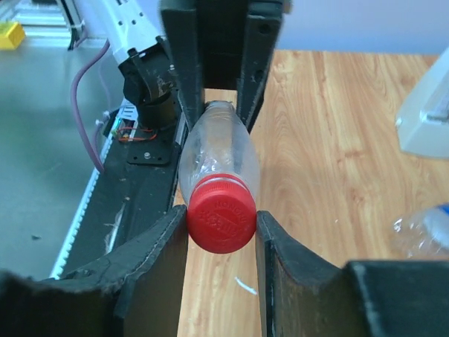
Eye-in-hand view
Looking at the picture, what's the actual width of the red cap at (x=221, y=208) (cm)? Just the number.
3.0
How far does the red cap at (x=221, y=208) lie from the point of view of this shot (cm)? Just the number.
13.5
